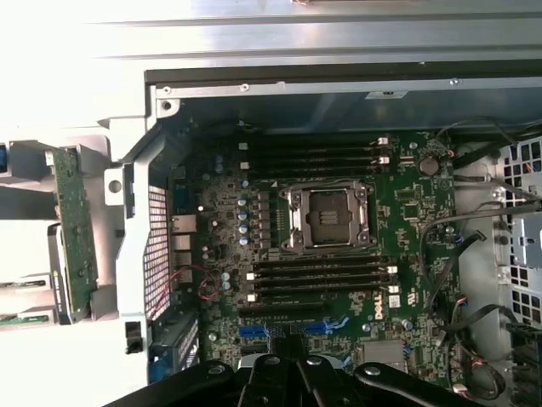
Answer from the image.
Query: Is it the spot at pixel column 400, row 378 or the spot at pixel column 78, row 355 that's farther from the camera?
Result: spot at pixel column 78, row 355
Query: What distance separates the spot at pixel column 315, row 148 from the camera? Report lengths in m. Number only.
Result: 0.364
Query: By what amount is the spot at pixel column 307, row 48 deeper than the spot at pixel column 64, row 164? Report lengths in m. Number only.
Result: 0.082
